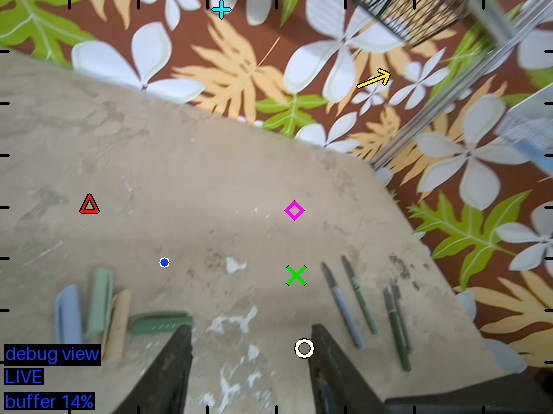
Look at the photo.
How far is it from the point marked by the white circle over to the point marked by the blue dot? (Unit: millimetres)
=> 198 millimeters.
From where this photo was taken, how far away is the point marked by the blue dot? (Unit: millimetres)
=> 269 millimeters.
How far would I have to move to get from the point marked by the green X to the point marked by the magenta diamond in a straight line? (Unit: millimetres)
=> 126 millimeters.
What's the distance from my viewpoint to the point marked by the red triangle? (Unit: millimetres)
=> 258 millimeters.
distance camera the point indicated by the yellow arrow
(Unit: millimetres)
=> 606 millimeters.
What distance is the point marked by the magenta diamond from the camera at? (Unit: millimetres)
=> 455 millimeters.
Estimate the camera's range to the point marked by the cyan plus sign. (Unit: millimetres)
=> 398 millimeters.
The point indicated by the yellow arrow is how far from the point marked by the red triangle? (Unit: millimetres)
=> 664 millimeters.
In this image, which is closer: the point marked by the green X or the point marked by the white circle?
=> The point marked by the white circle.
